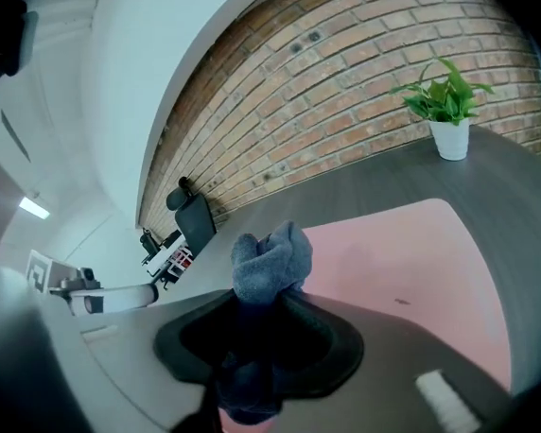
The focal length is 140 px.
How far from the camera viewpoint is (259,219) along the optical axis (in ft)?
1.81

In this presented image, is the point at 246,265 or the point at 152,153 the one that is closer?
the point at 246,265

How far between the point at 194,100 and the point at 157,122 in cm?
24.2

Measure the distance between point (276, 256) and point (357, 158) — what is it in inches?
21.39

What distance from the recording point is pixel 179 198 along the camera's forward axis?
91.0cm

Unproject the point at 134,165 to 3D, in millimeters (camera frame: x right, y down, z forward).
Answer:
(-1138, -439, 877)

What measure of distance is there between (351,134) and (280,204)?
14.34 inches

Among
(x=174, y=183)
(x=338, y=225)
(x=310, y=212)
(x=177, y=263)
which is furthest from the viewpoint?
(x=177, y=263)

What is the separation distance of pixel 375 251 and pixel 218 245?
55.3 cm

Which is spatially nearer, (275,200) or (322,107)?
(322,107)

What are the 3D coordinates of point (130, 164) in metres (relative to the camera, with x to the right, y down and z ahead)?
(-1.209, -0.472, 0.886)

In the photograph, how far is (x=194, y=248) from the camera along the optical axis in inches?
41.11

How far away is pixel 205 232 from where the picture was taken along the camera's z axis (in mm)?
892

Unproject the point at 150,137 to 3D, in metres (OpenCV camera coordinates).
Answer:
(-0.702, -0.479, 0.625)

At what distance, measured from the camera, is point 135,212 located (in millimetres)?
1829

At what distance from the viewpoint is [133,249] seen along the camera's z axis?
2.77m

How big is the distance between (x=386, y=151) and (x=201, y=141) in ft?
2.75

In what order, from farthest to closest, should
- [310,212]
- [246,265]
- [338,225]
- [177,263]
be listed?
1. [177,263]
2. [310,212]
3. [338,225]
4. [246,265]

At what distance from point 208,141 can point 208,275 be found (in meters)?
0.65

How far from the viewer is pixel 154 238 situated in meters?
2.90

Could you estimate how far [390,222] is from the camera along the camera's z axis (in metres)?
0.22

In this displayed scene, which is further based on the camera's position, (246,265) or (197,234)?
(197,234)

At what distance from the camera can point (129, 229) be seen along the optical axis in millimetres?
2777
